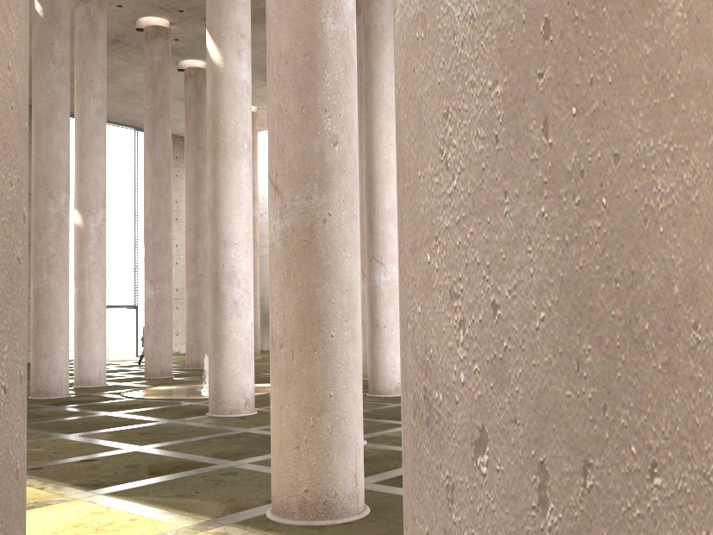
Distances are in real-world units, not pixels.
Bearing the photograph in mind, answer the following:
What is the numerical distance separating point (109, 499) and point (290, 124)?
12.8 ft

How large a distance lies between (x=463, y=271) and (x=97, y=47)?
20.8m

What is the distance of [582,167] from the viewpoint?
1353 millimetres

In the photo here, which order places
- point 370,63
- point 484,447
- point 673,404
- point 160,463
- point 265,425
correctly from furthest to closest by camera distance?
point 370,63, point 265,425, point 160,463, point 484,447, point 673,404

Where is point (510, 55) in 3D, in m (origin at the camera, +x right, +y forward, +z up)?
(0.29, 1.41, 0.39)

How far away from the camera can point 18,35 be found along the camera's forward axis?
7.67ft

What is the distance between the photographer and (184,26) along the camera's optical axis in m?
23.3

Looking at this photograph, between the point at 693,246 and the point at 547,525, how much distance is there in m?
0.56

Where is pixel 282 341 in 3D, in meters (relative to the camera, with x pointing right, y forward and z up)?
(-0.62, 6.37, -0.61)

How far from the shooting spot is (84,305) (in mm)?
19625

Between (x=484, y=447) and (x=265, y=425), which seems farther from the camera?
(x=265, y=425)

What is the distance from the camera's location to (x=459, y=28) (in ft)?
4.86

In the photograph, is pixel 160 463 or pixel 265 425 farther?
pixel 265 425

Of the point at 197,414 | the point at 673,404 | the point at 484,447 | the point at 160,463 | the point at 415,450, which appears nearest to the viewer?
the point at 673,404

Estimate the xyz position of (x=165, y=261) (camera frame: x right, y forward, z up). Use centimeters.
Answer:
(-554, 2230, 19)

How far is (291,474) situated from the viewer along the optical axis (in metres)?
6.25

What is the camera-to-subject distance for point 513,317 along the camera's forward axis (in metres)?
1.39

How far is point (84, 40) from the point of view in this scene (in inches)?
790

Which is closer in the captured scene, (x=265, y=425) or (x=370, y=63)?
(x=265, y=425)

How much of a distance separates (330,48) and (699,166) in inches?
214

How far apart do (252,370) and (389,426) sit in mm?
3081

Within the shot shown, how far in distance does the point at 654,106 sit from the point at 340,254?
16.7 feet

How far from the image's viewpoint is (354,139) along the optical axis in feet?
21.7
